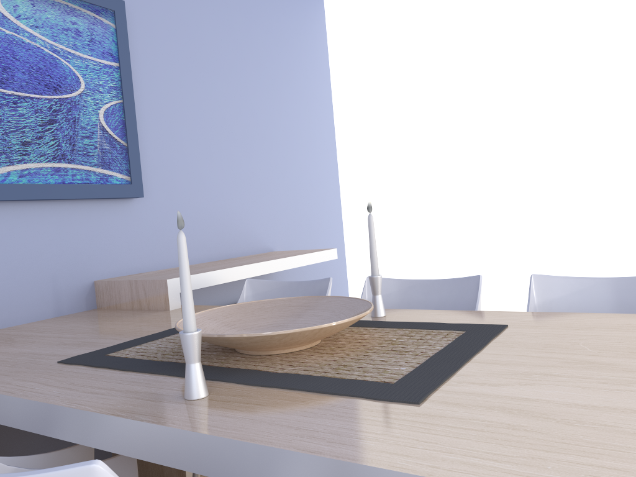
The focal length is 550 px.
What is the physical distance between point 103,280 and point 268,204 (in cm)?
131

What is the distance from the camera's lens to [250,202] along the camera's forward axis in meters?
3.31

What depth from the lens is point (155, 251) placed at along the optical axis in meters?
2.69

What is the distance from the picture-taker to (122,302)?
7.56 ft

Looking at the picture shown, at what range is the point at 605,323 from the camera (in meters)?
1.32

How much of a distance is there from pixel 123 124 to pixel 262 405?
1.91m

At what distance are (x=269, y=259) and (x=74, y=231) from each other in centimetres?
92

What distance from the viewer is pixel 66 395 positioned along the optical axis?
3.63ft

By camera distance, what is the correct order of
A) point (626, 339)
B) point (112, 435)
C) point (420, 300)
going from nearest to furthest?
point (112, 435) → point (626, 339) → point (420, 300)

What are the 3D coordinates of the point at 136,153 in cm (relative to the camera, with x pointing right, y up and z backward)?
(-84, 39, -253)

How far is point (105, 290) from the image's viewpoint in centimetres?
236

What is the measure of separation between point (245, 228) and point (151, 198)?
2.31ft

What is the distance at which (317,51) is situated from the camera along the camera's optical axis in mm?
4043

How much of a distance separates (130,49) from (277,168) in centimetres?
121

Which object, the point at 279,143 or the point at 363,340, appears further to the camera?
the point at 279,143

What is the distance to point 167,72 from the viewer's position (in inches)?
111

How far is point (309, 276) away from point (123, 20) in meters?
1.98

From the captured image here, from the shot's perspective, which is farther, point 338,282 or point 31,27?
point 338,282

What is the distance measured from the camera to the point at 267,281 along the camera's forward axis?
93.6 inches

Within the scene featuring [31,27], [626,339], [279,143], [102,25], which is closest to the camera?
[626,339]

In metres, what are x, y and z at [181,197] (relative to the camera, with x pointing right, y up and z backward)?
(-0.71, 0.21, -2.85)

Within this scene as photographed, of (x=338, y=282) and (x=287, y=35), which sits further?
(x=338, y=282)

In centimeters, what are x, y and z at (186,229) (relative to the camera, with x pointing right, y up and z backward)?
(-68, 5, -287)
